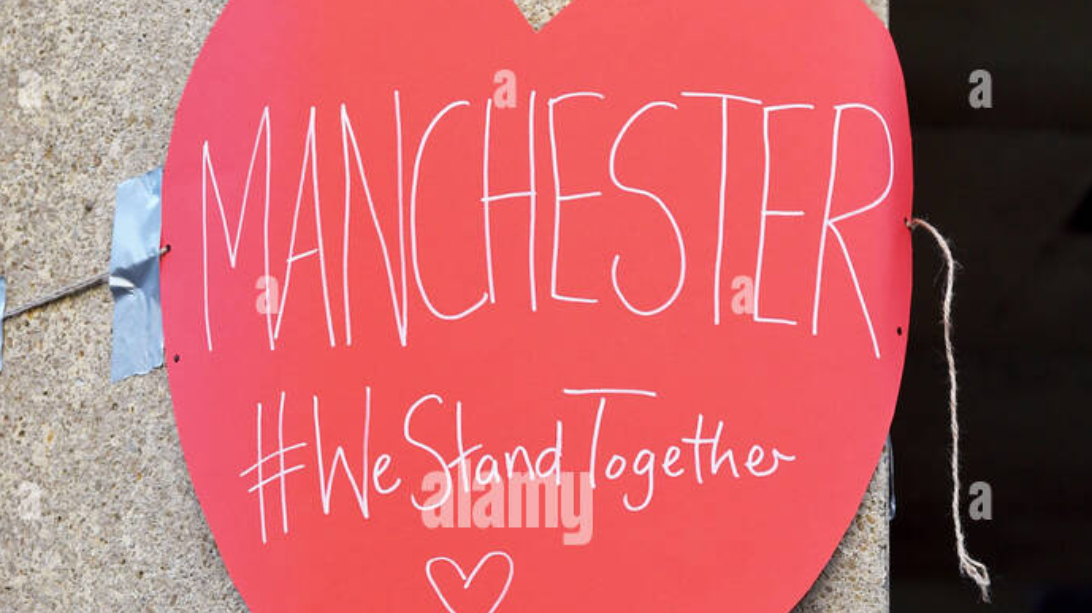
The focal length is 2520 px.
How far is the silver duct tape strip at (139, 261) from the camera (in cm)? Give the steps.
Endpoints: (135, 178), (136, 376)
Physical span: about 25.7 cm
Span in the image = sqrt((136 - 135)^2 + (376 - 178)^2) = 198 px
Distance = focal length * physical span / span in the image = 2520 * 25.7 / 198 = 327.1 cm
